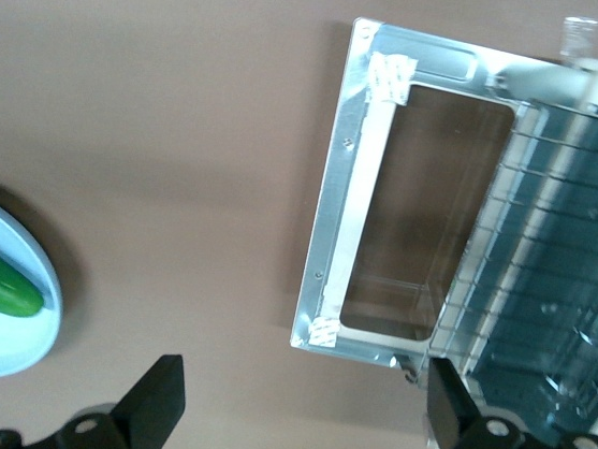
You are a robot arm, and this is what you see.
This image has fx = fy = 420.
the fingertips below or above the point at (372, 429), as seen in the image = above
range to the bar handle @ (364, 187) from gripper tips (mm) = 191
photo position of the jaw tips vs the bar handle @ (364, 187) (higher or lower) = lower
